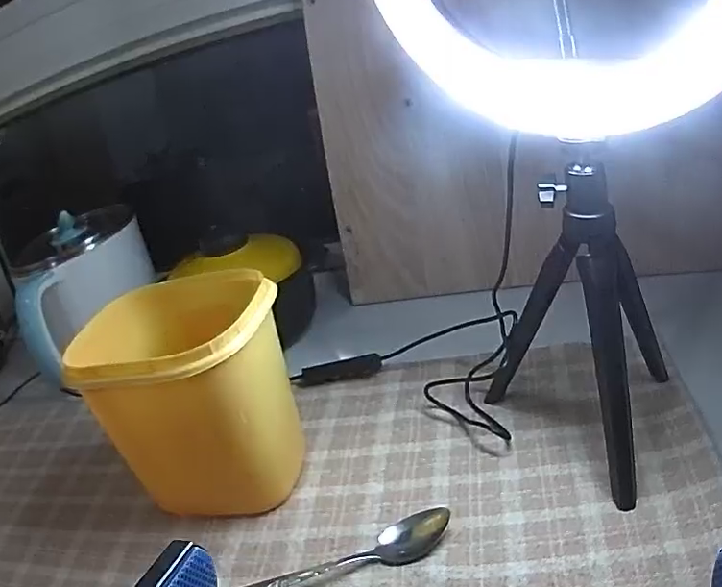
- Which of the two, the metal spoon at (x=382, y=551) or point (x=622, y=13), is further from the camera? Answer in JSON.
- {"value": "point (x=622, y=13)"}
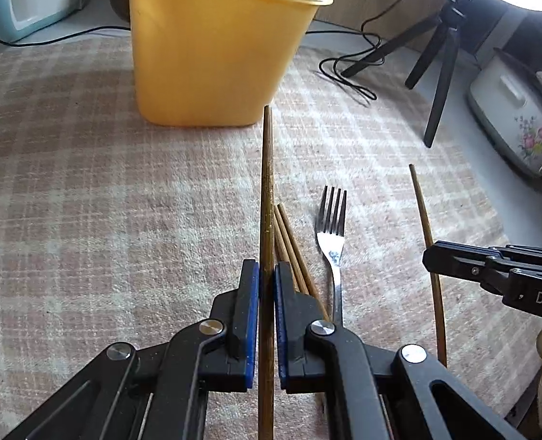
- Which of the two, the pink checked cloth at (x=47, y=203) or the steel fork at (x=332, y=227), is further from the camera? Answer in JSON.
- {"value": "steel fork"}
